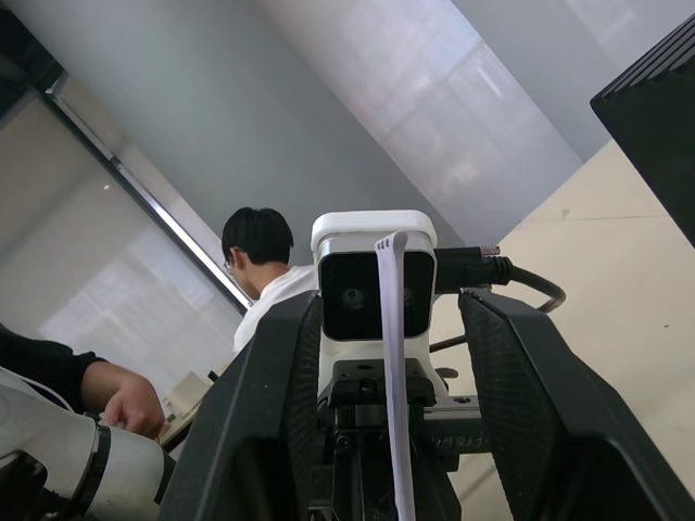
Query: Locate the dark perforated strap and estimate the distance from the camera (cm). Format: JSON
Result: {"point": null, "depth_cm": null}
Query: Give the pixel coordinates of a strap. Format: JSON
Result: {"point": [393, 359]}
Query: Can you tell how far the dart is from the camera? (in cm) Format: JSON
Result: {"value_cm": null}
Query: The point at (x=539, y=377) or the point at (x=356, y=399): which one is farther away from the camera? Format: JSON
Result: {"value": "point at (x=356, y=399)"}
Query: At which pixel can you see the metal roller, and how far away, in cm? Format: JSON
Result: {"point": null, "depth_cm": null}
